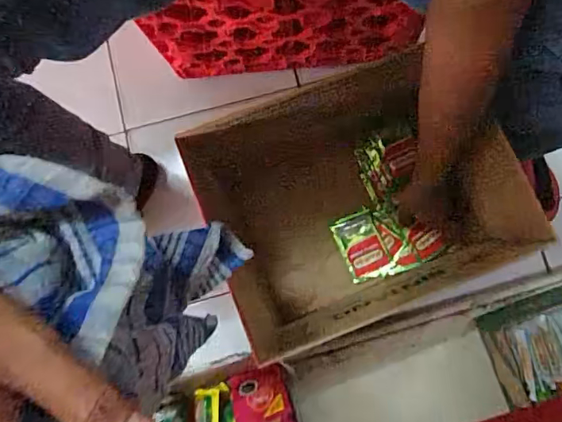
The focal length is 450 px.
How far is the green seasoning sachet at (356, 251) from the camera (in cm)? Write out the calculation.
Opposite edges: (348, 215), (373, 280)
Actual span ≈ 11.0 cm
Span in the image = √((373 - 348)² + (280 - 215)²) = 70 px
Distance from the camera = focal length · actual span / span in the image = 450 · 11.0 / 70 = 70.7 cm
